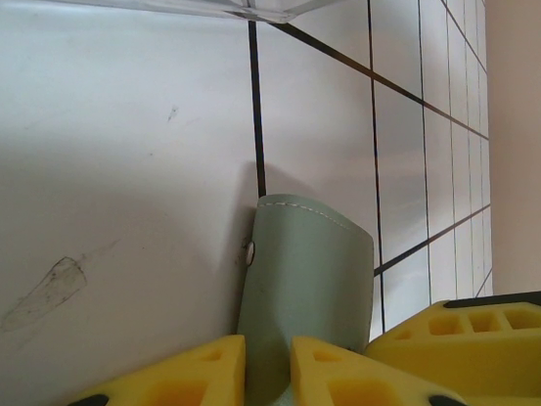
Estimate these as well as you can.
**Question:** What's the depth to the card holder at (309,269)?
(A) 26.5 cm (B) 16.7 cm (C) 10.5 cm (D) 42.1 cm
**Answer:** C

**Question:** How far is point (394,363) from me, looking through this camera?
(A) 12.5 cm (B) 27.1 cm (C) 59.1 cm
**Answer:** A

**Question:** is point (138,38) further away than 6 cm from cam
(A) No (B) Yes
**Answer:** B

**Question:** From the camera's point of view, is point (448,379) more than 5 cm away?
(A) No (B) Yes
**Answer:** B

**Question:** Depth comparison between point (17,350) and point (291,242): which is farther?
(A) point (291,242) (B) point (17,350)
**Answer:** A

**Question:** Along the viewing direction, how far away is point (52,216)?
(A) 11.8 cm (B) 6.8 cm
**Answer:** B

**Question:** Quick one: depth of point (65,335)?
(A) 6.9 cm (B) 4.4 cm
**Answer:** A

